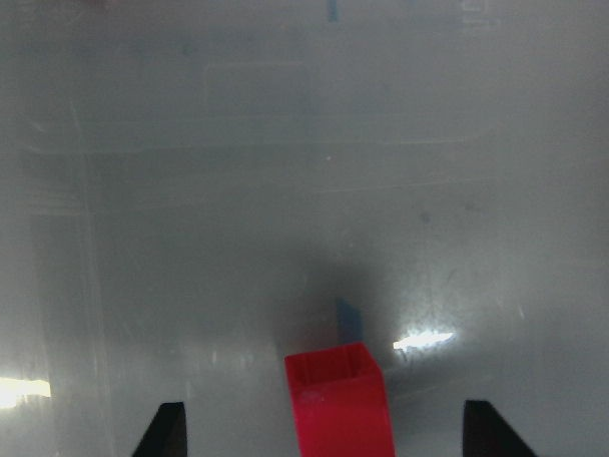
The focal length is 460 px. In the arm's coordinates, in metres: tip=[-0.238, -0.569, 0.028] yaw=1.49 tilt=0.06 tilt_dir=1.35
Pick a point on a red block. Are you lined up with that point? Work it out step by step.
Red block: pixel (341, 420)
Spot straight below the gripper: (326, 408)
Offset right in the image: about 0.004 m
Offset up in the image: about -0.001 m
Image right, in the arm's axes = (cos(yaw), sin(yaw)) = (cos(1.49), sin(1.49)) = (0.081, 0.997)
Image up, in the arm's axes = (-sin(yaw), cos(yaw)) = (-0.997, 0.081)
Move = offset right * image right + offset up * image up = 0.004 * (0.081, 0.997) + (-0.001) * (-0.997, 0.081) = (0.001, 0.004) m
Target = tip + move = (-0.238, -0.569) + (0.001, 0.004) = (-0.237, -0.565) m
Distance to move = sqrt(0.001^2 + 0.004^2) = 0.004 m
Lined up (within 0.02 m)? 0.004 < 0.02, so yes
